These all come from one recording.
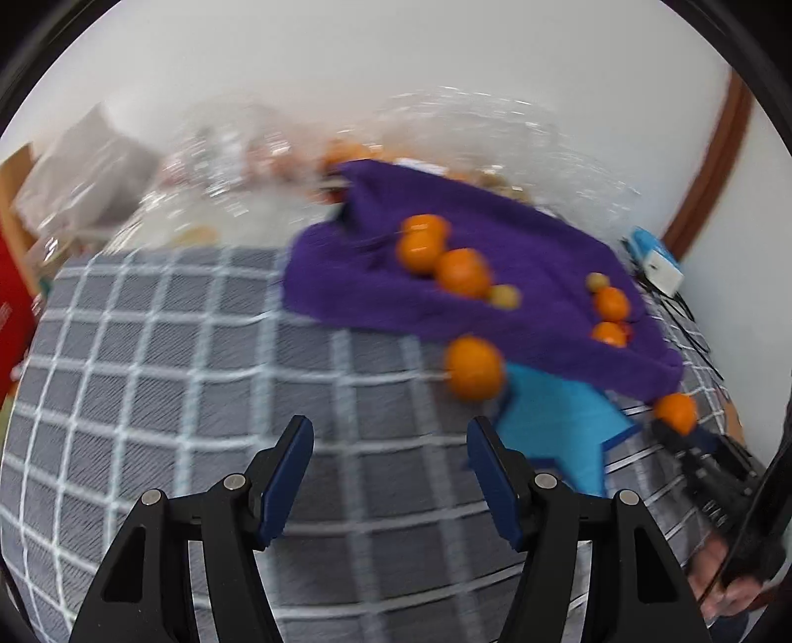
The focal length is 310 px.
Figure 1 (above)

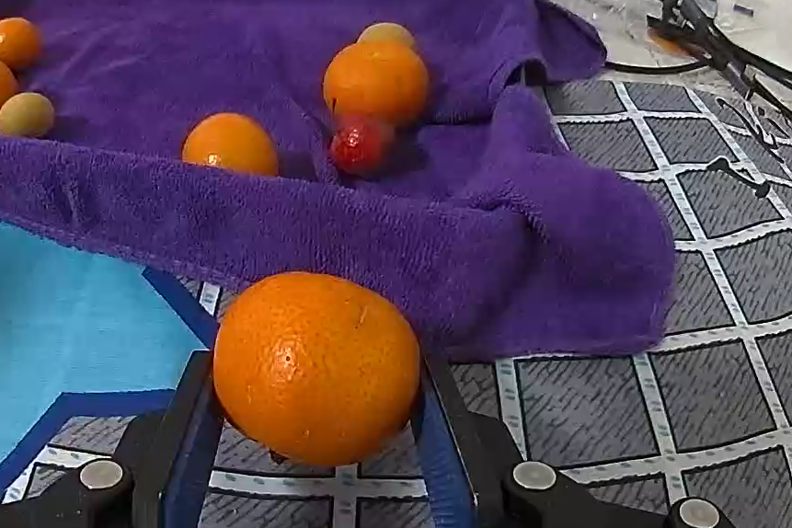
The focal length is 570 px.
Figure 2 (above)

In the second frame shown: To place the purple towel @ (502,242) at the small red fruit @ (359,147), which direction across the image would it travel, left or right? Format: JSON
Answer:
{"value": "left"}
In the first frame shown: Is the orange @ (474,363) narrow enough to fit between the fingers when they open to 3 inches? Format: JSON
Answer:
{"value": true}
